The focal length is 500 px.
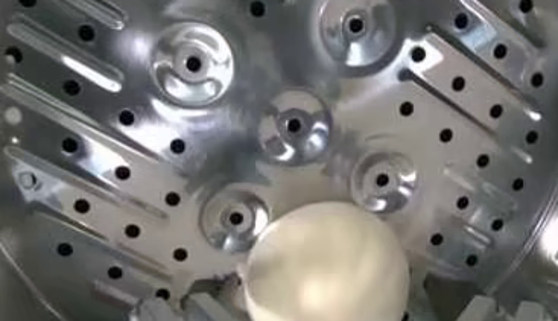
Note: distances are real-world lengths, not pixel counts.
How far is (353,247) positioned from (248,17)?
0.353 ft

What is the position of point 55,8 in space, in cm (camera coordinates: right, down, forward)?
(-8.9, -6.0, 20.4)

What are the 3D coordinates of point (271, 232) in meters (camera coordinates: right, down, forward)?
(-0.003, 0.033, 0.229)

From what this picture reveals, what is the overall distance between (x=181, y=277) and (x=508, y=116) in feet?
0.576

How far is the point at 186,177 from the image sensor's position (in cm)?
22.8

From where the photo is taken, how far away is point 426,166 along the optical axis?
0.235 metres

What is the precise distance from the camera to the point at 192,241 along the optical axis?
0.777 feet

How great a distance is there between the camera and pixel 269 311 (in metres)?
0.230

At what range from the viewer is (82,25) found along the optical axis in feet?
0.678

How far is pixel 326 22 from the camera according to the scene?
21.4cm

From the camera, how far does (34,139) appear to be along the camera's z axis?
21.8cm

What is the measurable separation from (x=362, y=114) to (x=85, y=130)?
12.1cm

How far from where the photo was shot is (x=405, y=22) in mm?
217

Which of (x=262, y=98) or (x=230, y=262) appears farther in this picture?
(x=230, y=262)

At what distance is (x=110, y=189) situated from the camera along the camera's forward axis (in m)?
0.227

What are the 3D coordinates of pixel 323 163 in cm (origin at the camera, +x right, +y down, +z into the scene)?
(2.1, 0.1, 23.1)

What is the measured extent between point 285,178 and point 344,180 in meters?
0.028

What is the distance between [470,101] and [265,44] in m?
0.099

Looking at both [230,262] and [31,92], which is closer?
[31,92]

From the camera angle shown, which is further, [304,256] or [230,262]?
[230,262]

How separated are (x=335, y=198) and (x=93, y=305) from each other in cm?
12.6
